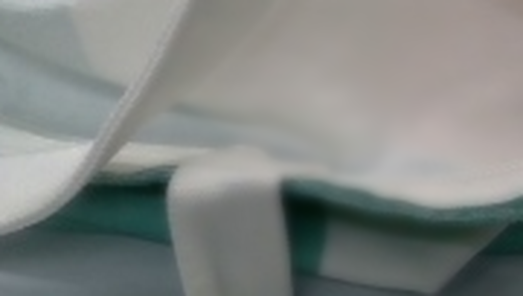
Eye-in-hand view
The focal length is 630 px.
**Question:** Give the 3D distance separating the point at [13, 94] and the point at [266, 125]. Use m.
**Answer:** ~0.082 m

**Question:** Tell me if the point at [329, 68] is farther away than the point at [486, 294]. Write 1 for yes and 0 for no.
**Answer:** 1

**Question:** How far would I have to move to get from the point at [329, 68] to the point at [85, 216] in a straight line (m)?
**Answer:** ~0.078 m

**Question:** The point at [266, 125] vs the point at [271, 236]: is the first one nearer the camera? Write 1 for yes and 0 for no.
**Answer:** 0

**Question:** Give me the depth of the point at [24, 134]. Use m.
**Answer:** ~0.183 m

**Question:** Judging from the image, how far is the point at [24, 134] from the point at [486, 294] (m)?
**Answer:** ~0.132 m

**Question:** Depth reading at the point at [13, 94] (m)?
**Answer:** ~0.193 m

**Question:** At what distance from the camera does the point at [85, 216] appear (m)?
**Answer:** ~0.171 m

